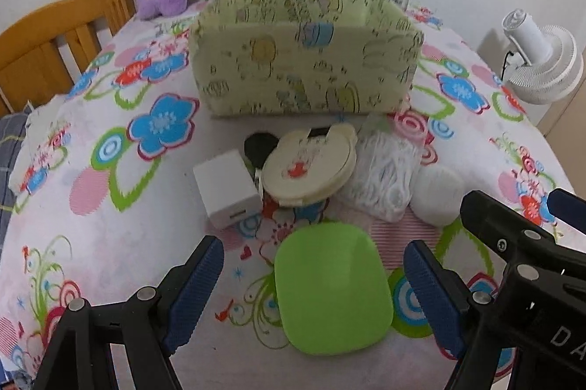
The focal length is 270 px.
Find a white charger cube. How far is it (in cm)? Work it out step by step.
Pixel: (232, 197)
Opposite edges: (202, 200), (252, 178)
Apparent span = √((252 - 202)² + (200 - 178)²) = 55 px
Real span ≈ 3.9 cm
Distance = focal length × real span / apparent span = 270 × 3.9 / 55 = 19.1 cm
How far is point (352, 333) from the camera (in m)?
0.144
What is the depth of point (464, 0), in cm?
56.9
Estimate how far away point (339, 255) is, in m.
0.174
